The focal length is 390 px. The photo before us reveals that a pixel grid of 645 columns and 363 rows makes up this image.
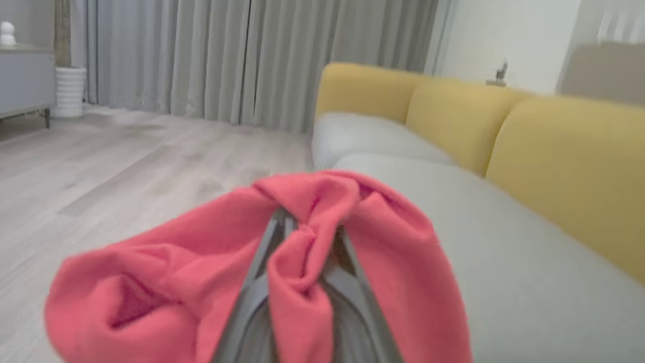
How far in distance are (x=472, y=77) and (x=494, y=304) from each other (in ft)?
7.290

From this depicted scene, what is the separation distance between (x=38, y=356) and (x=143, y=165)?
1380 mm

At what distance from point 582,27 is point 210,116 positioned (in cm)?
279.8

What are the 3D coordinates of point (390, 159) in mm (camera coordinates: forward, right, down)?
(1449, 247, -81)

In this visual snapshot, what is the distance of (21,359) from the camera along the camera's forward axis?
764mm

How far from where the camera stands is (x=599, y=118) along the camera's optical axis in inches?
42.17

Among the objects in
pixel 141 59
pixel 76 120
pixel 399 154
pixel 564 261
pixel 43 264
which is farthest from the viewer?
pixel 141 59

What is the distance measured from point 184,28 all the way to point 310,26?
3.488 ft

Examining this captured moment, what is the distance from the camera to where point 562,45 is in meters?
1.683

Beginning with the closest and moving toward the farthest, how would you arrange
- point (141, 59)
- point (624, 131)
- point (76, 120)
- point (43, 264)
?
point (624, 131) < point (43, 264) < point (76, 120) < point (141, 59)

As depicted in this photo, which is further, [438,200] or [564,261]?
[438,200]

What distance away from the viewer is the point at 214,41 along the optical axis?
3.323 metres

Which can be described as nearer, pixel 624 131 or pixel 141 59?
pixel 624 131

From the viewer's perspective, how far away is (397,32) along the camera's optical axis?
11.241 feet

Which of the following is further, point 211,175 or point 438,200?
point 211,175

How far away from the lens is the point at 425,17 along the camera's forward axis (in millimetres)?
3406

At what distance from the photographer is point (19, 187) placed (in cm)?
153.4

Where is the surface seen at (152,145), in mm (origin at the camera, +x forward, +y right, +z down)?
(2424, -1071, -227)

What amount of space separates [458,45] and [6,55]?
9.054 feet

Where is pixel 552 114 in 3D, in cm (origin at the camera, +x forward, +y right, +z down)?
(125.4, 72.3, -21.1)

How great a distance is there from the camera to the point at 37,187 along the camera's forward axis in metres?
1.562

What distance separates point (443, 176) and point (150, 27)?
116.99 inches

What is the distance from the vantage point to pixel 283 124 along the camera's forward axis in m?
3.580
